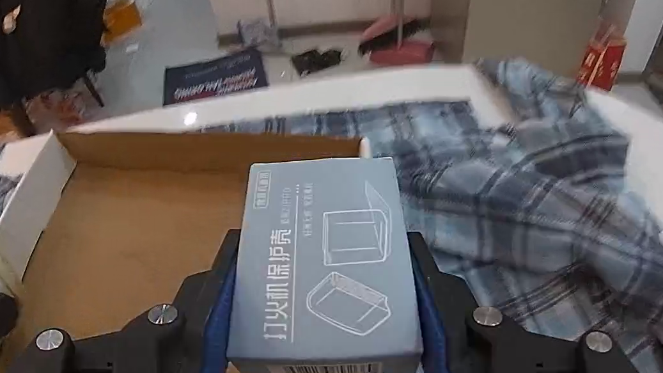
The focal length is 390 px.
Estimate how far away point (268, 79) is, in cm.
152.3
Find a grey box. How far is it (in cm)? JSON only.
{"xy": [323, 302], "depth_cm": 8.8}
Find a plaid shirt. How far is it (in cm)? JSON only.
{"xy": [525, 210], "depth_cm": 19.9}
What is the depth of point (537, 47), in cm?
119.9
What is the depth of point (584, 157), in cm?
22.5
